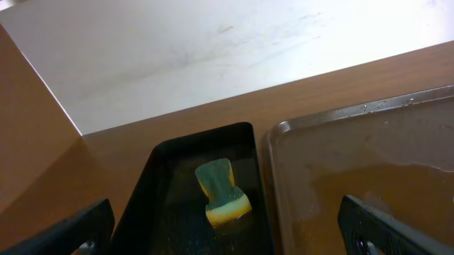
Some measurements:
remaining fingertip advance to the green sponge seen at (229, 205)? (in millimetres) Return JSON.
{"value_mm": 137}
